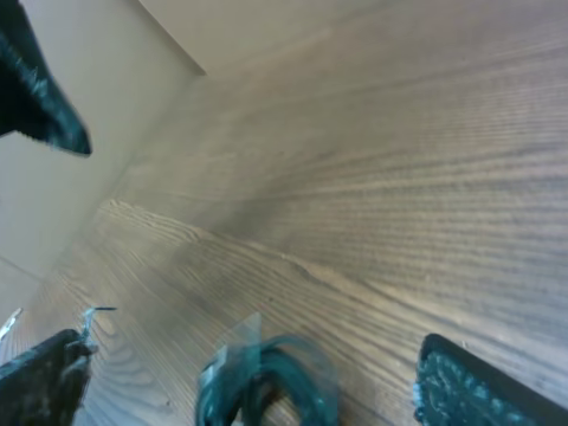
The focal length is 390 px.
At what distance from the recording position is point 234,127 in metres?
0.605

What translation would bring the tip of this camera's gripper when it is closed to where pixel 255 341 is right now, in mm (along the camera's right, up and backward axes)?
(-17, -70, -216)

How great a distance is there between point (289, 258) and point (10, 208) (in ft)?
2.328

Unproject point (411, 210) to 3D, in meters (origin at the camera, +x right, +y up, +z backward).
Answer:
(0.093, 0.002, -0.288)

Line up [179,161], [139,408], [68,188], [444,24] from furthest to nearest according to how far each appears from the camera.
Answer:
[68,188]
[179,161]
[444,24]
[139,408]

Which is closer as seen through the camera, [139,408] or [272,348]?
[272,348]

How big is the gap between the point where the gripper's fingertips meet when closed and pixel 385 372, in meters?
0.162

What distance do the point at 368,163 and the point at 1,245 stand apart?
0.781 m

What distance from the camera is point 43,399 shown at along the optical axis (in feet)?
0.235

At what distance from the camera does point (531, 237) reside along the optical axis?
22.4 centimetres

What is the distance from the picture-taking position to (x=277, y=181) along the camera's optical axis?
0.430 meters

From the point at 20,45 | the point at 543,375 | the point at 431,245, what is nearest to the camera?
the point at 20,45

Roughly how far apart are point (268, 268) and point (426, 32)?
0.979ft

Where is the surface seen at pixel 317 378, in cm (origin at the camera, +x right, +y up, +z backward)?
(2.2, -10.9, -25.6)

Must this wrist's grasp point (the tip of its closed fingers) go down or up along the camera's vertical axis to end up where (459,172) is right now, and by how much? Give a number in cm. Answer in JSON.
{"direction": "up", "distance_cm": 6.3}

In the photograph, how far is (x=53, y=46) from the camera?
752mm

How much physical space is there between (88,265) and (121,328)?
0.270 metres

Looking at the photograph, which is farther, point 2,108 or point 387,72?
point 387,72

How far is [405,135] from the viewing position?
0.340 metres

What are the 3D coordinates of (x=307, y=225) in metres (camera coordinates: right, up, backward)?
(0.020, -0.011, -0.353)

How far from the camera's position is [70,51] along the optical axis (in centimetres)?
77.1

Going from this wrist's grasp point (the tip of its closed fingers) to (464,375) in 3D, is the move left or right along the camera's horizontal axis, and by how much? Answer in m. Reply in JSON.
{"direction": "right", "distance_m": 0.042}

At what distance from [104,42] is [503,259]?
87.1cm

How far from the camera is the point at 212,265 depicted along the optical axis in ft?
1.359

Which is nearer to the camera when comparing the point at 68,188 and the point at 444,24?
the point at 444,24

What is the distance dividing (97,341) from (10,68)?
1.346ft

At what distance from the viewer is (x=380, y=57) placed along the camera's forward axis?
0.444 meters
